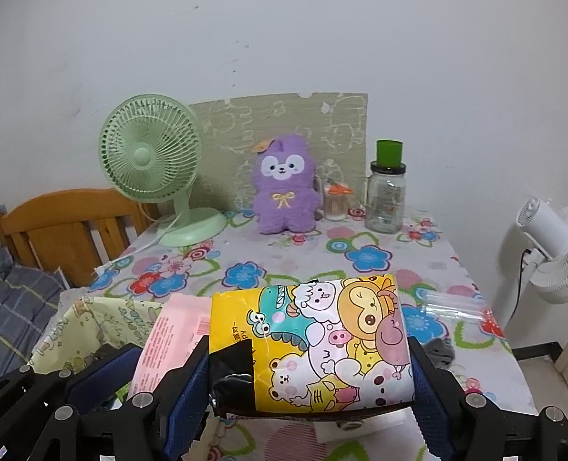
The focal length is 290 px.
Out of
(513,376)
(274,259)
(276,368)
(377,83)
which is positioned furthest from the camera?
(377,83)

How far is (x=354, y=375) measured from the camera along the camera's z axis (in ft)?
0.279

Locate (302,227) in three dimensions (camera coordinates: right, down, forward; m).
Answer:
(0.037, -0.007, 0.599)

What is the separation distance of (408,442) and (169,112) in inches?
22.63

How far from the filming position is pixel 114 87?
2.072ft

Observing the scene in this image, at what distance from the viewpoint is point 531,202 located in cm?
53.3

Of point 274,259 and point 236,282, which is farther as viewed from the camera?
point 274,259

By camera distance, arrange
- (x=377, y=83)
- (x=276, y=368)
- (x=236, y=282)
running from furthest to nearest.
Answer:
(x=377, y=83), (x=236, y=282), (x=276, y=368)

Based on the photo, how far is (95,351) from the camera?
0.283 m

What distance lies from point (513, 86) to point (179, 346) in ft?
2.763

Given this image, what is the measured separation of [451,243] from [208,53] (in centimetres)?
79.5

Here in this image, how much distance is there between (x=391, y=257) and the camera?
49.6 centimetres

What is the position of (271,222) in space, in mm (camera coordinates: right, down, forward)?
(-25, -16, 601)

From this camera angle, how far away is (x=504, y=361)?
26.0 cm

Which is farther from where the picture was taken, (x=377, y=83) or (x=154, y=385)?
(x=377, y=83)

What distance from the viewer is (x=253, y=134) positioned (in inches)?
26.41

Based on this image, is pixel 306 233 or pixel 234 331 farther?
pixel 306 233

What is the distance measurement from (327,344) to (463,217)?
0.753 meters

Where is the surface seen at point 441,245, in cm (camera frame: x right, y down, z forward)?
(31.0, 2.3, 52.2)

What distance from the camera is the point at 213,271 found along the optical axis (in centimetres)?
50.5

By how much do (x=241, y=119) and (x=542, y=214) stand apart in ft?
2.419

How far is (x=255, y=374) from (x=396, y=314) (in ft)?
0.175

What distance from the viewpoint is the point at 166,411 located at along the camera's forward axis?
2.62 inches
